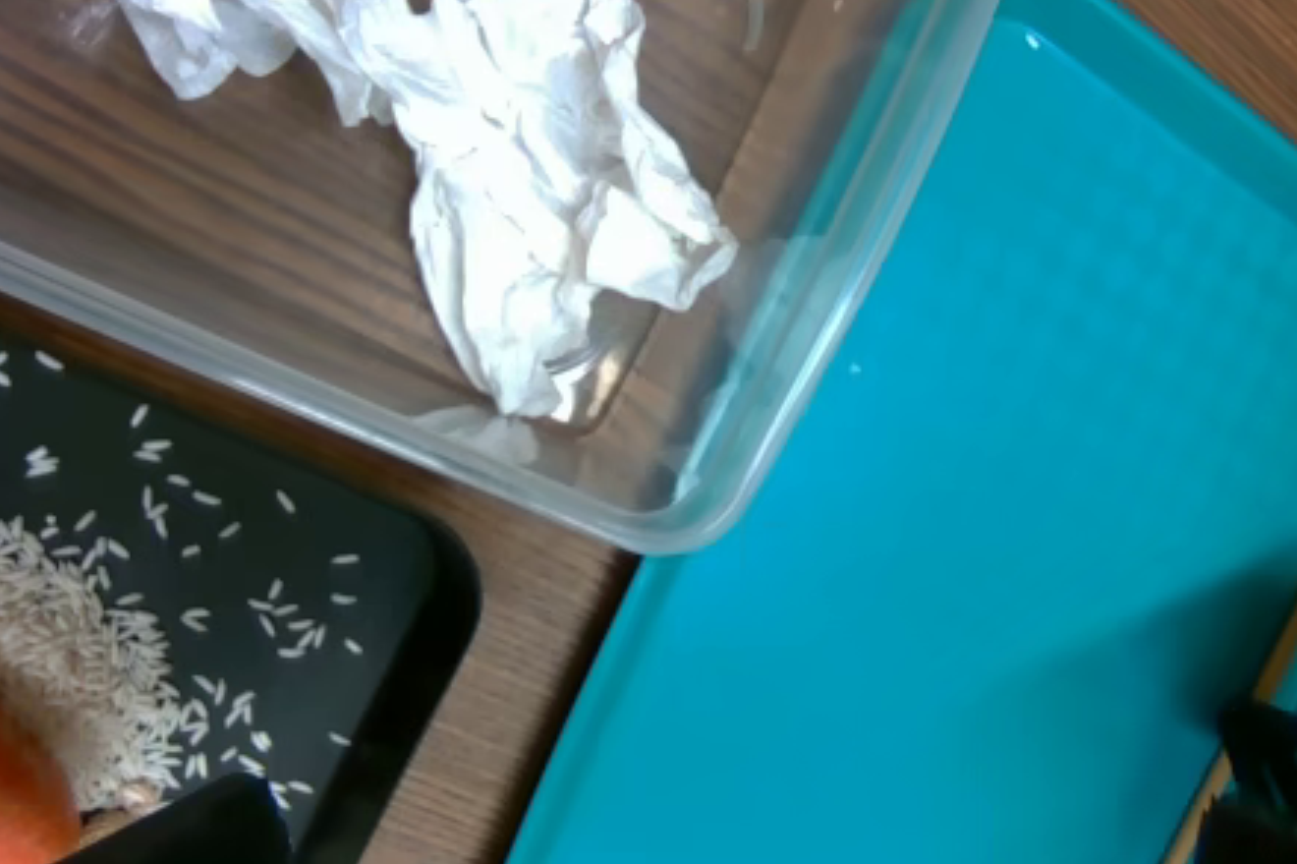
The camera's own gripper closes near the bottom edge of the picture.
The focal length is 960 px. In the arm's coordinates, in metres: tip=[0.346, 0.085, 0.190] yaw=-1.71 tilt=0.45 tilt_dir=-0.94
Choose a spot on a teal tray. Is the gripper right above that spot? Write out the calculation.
Teal tray: pixel (888, 747)
Spot straight below the gripper: (517, 506)
Error right in the picture: about 0.125 m
Error up in the picture: about -0.091 m
Picture right, in the arm's axes = (cos(yaw), sin(yaw)) = (cos(-1.71), sin(-1.71)) = (-0.139, -0.990)
Picture up, in the arm's axes = (-sin(yaw), cos(yaw)) = (0.990, -0.139)
Move = error right * picture right + error up * picture up = 0.125 * (-0.139, -0.990) + (-0.091) * (0.990, -0.139) = (-0.107, -0.111) m
Goal = tip + move = (0.346, 0.085) + (-0.107, -0.111) = (0.239, -0.026) m
Length of the move = sqrt((-0.107)^2 + (-0.111)^2) = 0.154 m
Lined up (within 0.02 m)? 0.154 >= 0.02, so no
